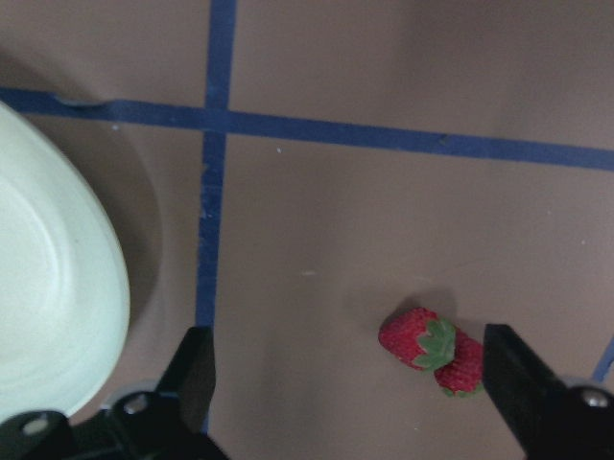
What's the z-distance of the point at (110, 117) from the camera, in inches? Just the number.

7.2

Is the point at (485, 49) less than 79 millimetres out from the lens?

no

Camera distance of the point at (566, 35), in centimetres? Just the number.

18.5

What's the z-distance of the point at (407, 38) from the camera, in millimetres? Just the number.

181

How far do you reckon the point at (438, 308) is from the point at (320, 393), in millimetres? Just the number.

86

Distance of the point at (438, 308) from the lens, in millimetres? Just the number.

241

